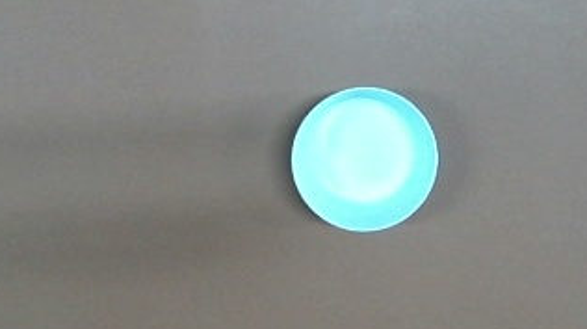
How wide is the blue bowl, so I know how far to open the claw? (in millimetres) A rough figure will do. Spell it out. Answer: one hundred twenty millimetres
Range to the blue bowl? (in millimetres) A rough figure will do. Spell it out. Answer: six hundred ten millimetres
